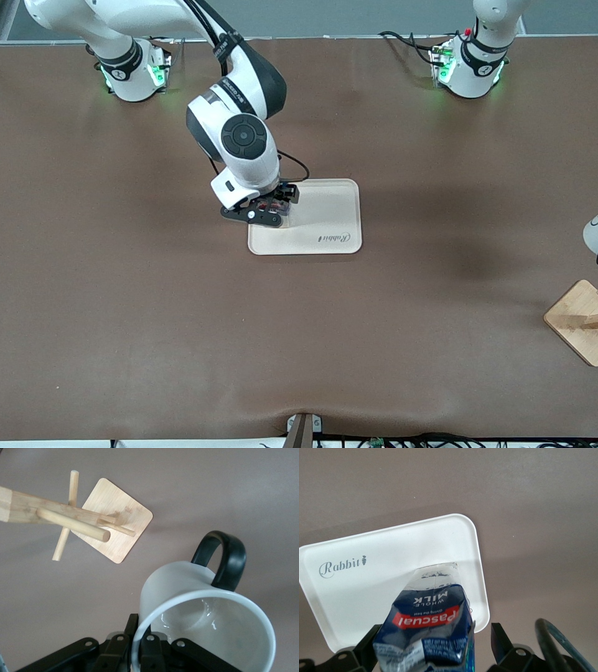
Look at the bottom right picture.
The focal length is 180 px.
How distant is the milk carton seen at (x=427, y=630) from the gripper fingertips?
4.7 centimetres.
